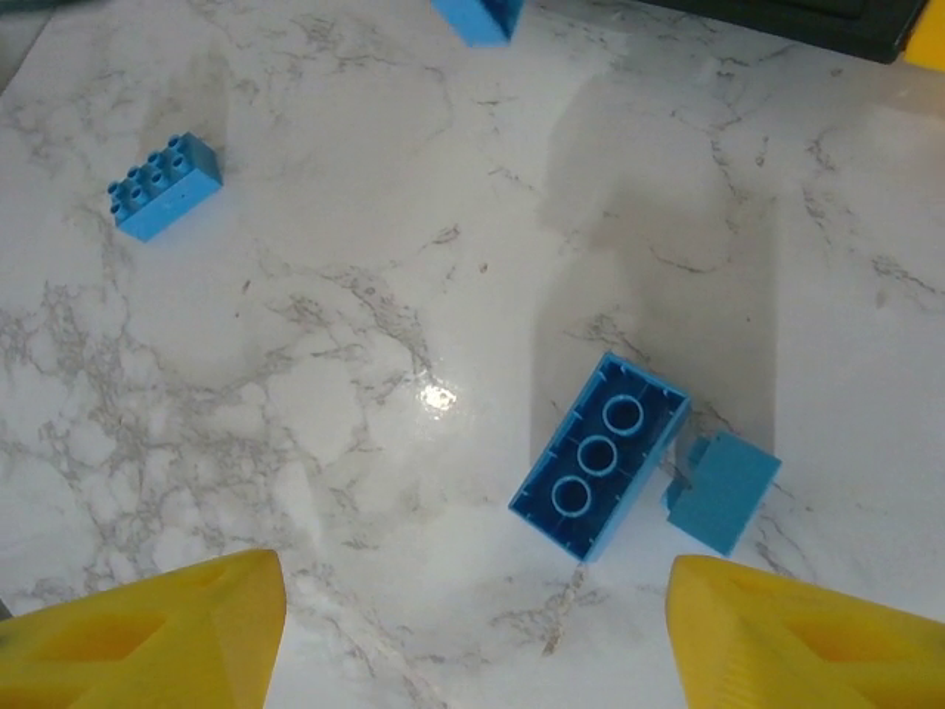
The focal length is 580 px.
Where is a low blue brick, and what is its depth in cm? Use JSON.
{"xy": [730, 476], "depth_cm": 16.6}
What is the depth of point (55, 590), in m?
0.297
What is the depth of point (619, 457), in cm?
19.2
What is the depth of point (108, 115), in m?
0.407
